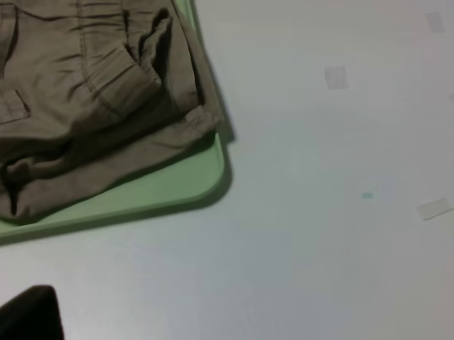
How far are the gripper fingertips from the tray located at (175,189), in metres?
0.295 metres
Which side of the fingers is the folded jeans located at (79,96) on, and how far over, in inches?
left 5.4 inches
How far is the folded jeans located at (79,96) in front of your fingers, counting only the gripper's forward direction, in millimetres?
300 millimetres
